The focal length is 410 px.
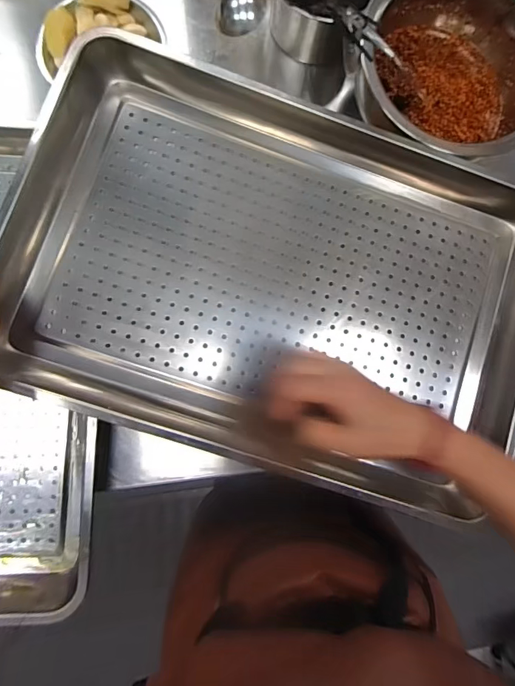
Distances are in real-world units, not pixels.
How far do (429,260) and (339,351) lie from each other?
159 mm

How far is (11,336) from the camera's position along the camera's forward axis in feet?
1.56

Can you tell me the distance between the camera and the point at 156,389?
0.48 m

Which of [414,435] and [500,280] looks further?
[500,280]

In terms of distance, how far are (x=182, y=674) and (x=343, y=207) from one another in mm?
462

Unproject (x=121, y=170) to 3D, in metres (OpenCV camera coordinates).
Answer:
(-0.159, -0.208, 0.470)

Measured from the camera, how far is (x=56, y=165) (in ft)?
1.47

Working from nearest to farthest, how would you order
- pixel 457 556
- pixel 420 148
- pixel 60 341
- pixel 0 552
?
1. pixel 420 148
2. pixel 60 341
3. pixel 0 552
4. pixel 457 556

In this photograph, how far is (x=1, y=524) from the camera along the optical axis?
0.57m

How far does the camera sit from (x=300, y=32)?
540mm

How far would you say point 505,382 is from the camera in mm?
467

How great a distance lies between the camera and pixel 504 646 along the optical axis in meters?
1.36

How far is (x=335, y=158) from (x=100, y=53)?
0.29 metres

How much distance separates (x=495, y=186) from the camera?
0.47 m

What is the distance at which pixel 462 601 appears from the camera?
4.806 ft

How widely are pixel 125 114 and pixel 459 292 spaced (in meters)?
0.46

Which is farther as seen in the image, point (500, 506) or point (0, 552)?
point (0, 552)

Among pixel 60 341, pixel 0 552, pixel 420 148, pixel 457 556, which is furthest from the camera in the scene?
pixel 457 556

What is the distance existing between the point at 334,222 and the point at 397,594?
1.300ft

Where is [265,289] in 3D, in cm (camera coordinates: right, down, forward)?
(1.1, -6.9, 48.8)

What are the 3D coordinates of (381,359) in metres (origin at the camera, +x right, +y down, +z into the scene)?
(0.150, 0.014, 0.492)

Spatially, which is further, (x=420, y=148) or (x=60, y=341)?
(x=60, y=341)

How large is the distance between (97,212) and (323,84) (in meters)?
0.47
